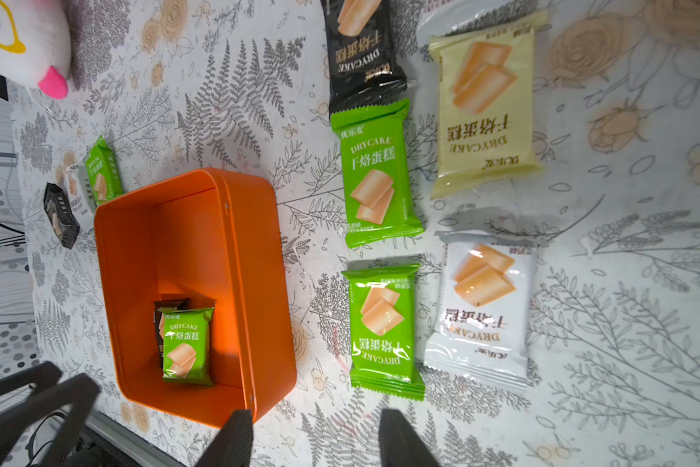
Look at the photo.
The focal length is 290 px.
**Question:** When the wrist drifts left in the image from above the white packet located at (476,345), is it going away from or toward the black packet located at (367,72)?
**Answer:** Toward

**Question:** In Hebrew reading order, which of the white packet located at (476,345) or the black packet located at (367,72) would be read last?
**Answer:** The black packet

